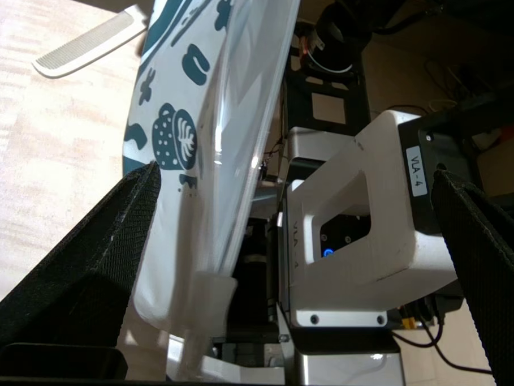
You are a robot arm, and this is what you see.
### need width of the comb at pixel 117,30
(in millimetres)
about 26 mm

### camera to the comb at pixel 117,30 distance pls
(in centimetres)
about 33.2 cm

